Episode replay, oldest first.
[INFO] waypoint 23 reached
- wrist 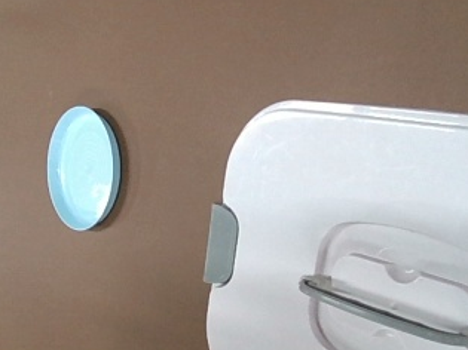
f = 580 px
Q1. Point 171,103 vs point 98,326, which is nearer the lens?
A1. point 171,103

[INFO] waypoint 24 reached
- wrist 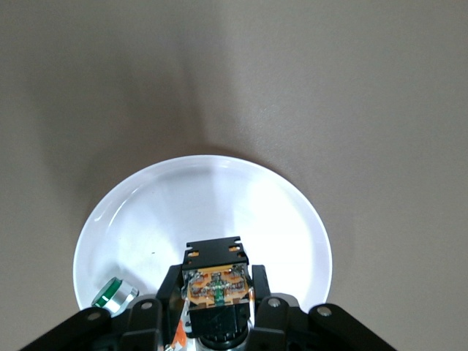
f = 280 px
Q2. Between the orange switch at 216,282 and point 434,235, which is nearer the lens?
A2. orange switch at 216,282

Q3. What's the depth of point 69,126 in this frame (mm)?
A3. 188

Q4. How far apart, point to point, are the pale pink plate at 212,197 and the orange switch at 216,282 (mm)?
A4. 76

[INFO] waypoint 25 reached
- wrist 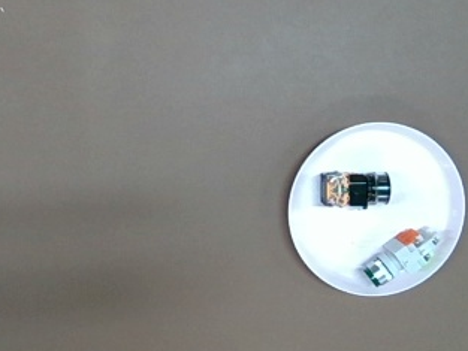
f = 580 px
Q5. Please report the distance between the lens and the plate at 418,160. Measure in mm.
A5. 630

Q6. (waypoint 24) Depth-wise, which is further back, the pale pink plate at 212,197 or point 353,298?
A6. point 353,298

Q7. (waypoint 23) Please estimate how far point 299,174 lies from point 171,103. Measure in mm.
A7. 376

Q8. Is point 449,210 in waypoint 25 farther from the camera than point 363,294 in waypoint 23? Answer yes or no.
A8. Yes

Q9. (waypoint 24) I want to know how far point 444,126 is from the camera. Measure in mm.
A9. 209

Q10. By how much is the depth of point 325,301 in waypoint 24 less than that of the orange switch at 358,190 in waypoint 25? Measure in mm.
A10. 386

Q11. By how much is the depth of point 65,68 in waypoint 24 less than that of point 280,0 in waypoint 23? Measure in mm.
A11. 445

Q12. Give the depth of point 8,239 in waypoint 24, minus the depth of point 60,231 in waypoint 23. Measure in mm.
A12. -738

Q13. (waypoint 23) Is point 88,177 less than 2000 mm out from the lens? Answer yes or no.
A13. Yes

